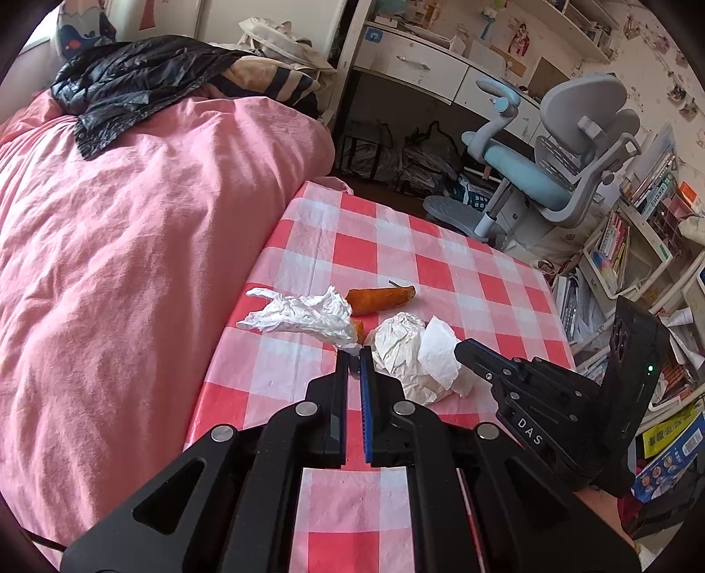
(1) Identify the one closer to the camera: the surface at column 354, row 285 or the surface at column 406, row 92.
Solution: the surface at column 354, row 285
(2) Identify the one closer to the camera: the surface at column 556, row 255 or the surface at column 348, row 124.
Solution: the surface at column 556, row 255
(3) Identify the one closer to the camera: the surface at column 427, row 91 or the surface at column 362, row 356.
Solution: the surface at column 362, row 356
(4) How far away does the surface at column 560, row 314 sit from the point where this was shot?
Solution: I'd say 798 mm.
